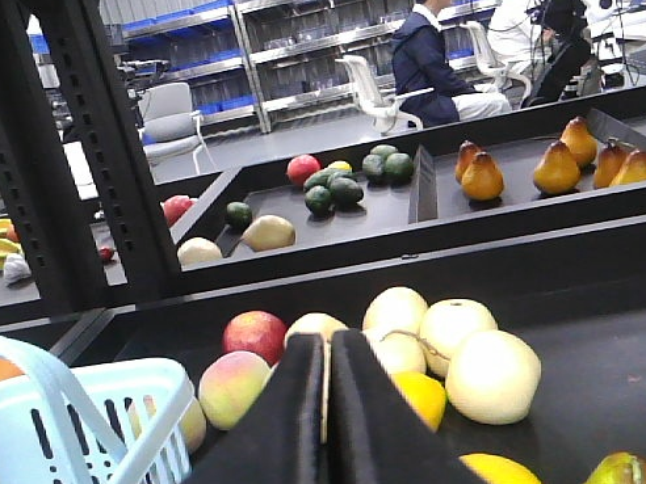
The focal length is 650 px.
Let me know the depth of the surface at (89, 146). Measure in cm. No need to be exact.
83 cm
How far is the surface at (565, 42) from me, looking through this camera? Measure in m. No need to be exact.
2.34 m
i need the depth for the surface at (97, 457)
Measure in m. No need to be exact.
0.53 m
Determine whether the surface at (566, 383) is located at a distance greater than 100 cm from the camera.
No
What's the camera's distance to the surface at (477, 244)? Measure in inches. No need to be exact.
32 in
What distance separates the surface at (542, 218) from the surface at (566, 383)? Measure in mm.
320 mm
